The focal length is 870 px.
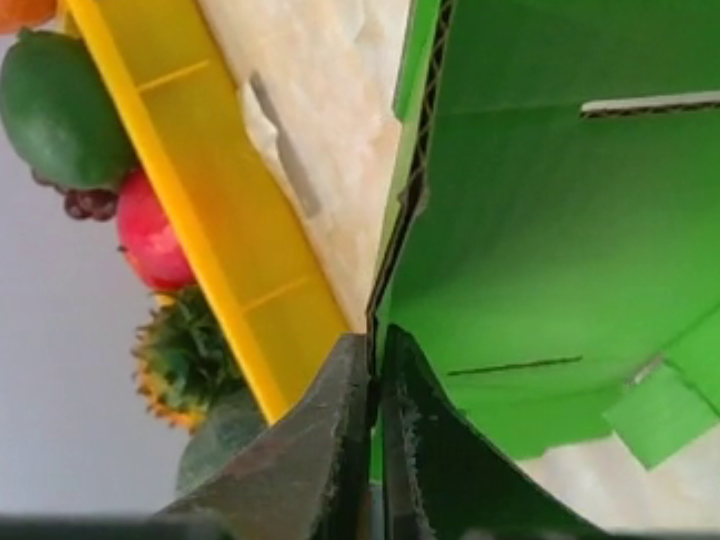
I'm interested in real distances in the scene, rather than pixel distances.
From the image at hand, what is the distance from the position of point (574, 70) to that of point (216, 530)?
86 millimetres

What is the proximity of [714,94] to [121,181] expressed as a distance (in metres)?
0.396

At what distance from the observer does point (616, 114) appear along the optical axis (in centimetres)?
11.7

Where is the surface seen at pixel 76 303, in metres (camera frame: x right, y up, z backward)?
(-0.237, -0.027, -0.744)

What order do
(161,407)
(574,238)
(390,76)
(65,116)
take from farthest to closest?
(161,407) > (65,116) > (390,76) > (574,238)

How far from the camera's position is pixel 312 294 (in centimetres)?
47.4

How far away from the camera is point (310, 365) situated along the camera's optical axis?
470mm

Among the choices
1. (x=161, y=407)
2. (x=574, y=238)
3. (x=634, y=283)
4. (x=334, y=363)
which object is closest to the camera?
(x=334, y=363)

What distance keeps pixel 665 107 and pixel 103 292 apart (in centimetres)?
68.6

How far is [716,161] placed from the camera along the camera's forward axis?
13.3 cm

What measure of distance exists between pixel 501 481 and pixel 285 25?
1.010 feet

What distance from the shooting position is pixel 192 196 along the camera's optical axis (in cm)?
44.6

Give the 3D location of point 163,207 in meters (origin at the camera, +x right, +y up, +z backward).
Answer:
(-0.099, 0.032, -0.442)

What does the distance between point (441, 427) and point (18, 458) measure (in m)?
0.696

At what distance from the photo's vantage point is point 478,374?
203 mm

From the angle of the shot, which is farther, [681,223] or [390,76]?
[390,76]

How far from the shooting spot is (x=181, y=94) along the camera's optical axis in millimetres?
445

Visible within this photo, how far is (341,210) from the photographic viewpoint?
407mm

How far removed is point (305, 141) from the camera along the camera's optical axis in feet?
1.336

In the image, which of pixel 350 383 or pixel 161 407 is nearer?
pixel 350 383

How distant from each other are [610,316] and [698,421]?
0.172 feet

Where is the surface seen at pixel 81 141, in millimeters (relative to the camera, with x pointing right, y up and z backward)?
(-138, 64, -436)

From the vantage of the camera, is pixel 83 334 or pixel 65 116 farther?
pixel 83 334
